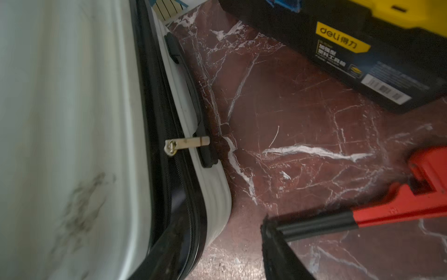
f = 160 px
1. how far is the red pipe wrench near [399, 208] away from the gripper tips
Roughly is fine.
0.20 m
